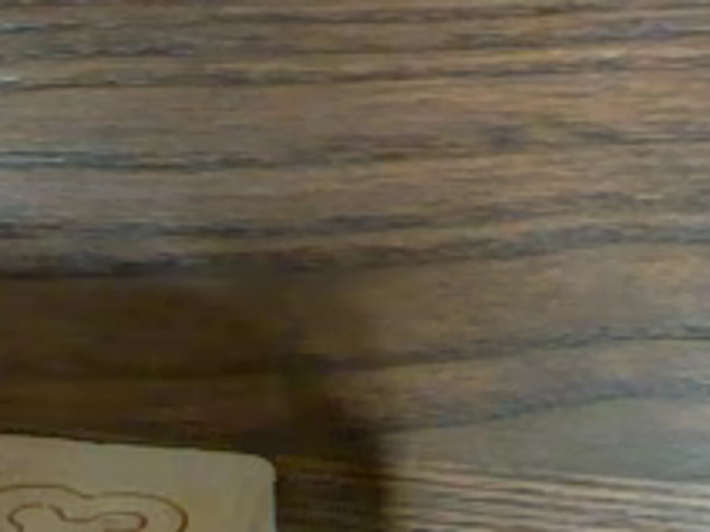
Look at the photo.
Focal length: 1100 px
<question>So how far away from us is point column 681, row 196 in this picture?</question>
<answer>Along the camera's viewing axis, point column 681, row 196 is 9.2 centimetres out.</answer>
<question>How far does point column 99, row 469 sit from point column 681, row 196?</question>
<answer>The Euclidean distance from point column 681, row 196 to point column 99, row 469 measures 5.7 centimetres.</answer>
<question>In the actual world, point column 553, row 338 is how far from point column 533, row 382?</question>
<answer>The 3D distance between point column 553, row 338 and point column 533, row 382 comes to 0.4 centimetres.</answer>
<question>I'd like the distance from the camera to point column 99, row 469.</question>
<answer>Along the camera's viewing axis, point column 99, row 469 is 10.1 centimetres out.</answer>
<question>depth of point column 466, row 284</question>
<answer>The distance from the camera to point column 466, row 284 comes out to 9.7 centimetres.</answer>
